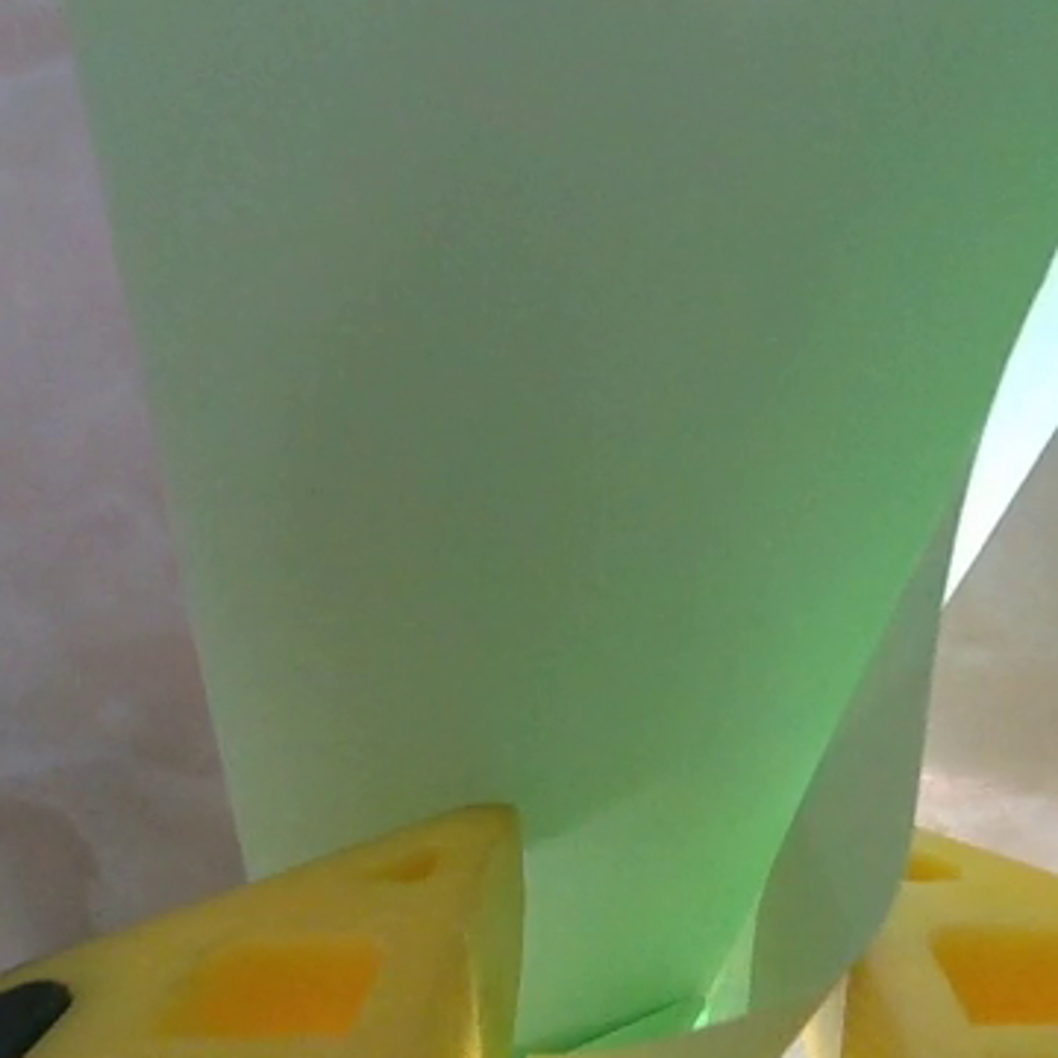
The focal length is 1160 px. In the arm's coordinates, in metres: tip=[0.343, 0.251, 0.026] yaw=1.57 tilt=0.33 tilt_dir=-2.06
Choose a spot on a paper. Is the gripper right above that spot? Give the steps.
Paper: pixel (583, 265)
Going straight down, the gripper lands at: (706, 763)
Offset right in the picture ≈ -0.012 m
Offset up in the picture ≈ 0.046 m
Picture right, in the arm's axes = (cos(yaw), sin(yaw)) = (cos(1.57), sin(1.57)) = (0.001, 1.000)
Picture up, in the arm's axes = (-sin(yaw), cos(yaw)) = (-1.000, 0.001)
Move = offset right × picture right + offset up × picture up = -0.012 × (0.001, 1.000) + 0.046 × (-1.000, 0.001) = (-0.046, -0.012) m
New position = tip + move = (0.343, 0.251) + (-0.046, -0.012) = (0.297, 0.239) m
Distance to move = √((-0.046)² + (-0.012)²) = 0.048 m
Lined up (within 0.02 m)? 0.048 ≥ 0.02, so no
